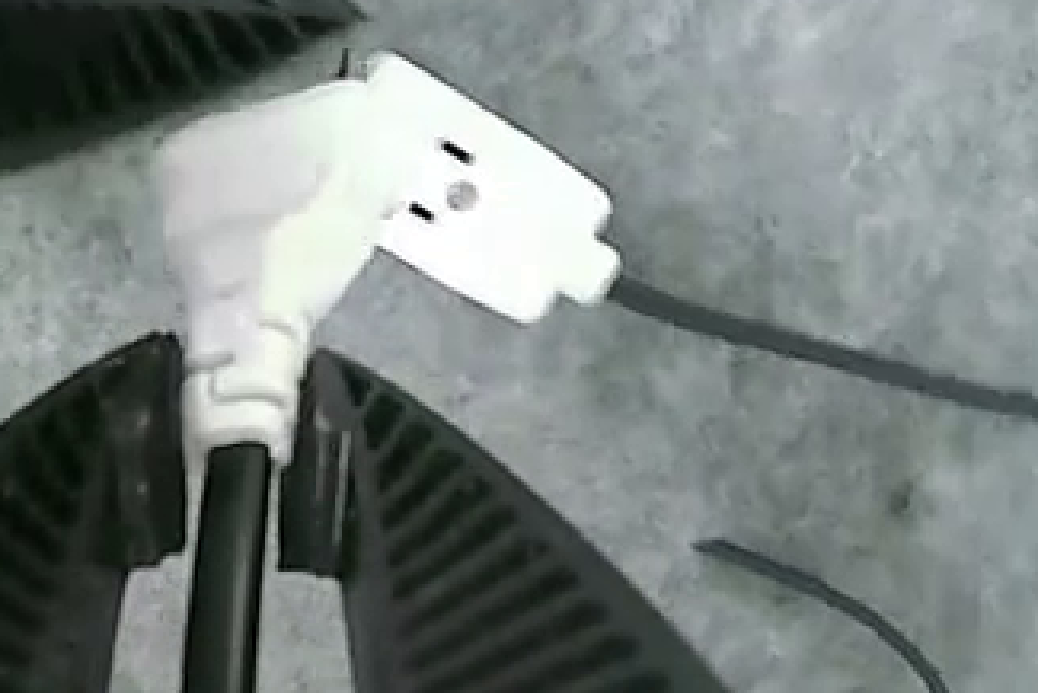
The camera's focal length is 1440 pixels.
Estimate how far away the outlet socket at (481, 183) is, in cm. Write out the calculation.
Real span: about 3.0 cm
Edge pixels: (424, 274), (516, 128)
Apparent span = sqrt((516 - 424)^2 + (274 - 128)^2) = 173 px
Depth = focal length * real span / apparent span = 1440 * 3.0 / 173 = 25.0 cm
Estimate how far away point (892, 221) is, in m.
0.285
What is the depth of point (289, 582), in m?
0.280
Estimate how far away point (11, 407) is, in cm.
26.6
